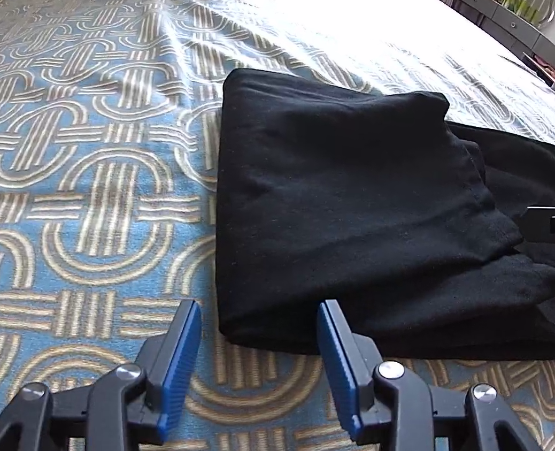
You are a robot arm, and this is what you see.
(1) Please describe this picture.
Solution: A folded black cloth lies on a blue fabric with a beige pattern of curves and stripes, with dark gripper fingers with blue tips reaching in from the bottom.
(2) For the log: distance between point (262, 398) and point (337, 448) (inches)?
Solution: roughly 1.4 in
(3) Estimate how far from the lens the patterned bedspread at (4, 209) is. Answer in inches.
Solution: roughly 5.1 in
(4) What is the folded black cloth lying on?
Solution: It is lying on a blue and beige patterned fabric surface.
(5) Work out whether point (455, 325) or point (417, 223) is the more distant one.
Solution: point (417, 223)
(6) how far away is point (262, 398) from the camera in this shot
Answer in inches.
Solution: roughly 4.4 in
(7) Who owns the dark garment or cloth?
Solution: The photo can't show who owns it.
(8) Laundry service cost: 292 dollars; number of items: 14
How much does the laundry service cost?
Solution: The laundry service costs 292 dollars.
